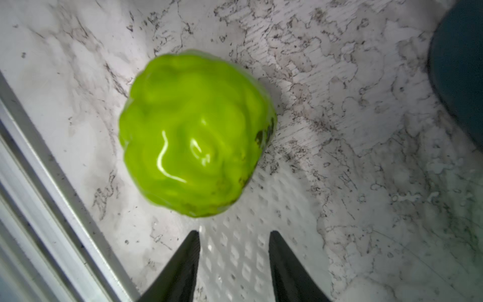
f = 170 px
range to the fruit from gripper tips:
7 cm
